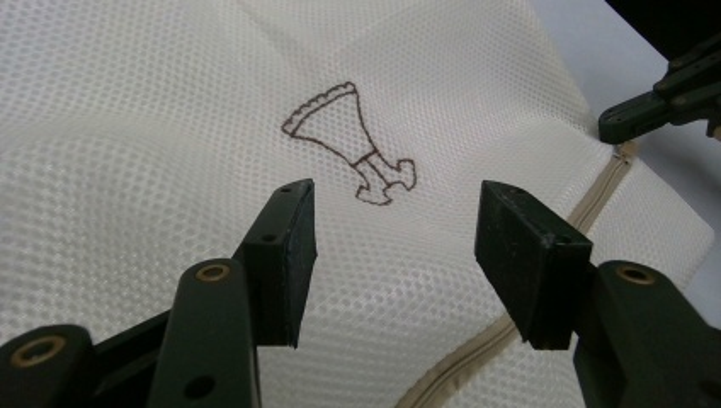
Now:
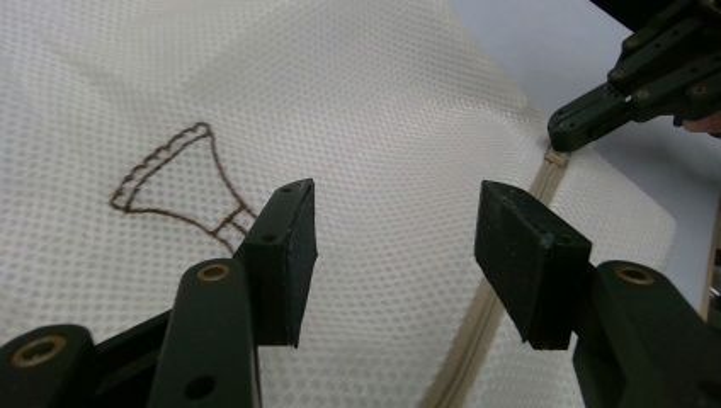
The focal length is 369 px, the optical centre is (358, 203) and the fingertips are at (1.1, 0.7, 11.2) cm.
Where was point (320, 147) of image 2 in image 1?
[429, 120]
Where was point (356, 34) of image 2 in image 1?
[467, 36]
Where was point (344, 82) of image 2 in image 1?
[452, 72]
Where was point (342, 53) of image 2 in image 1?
[454, 49]
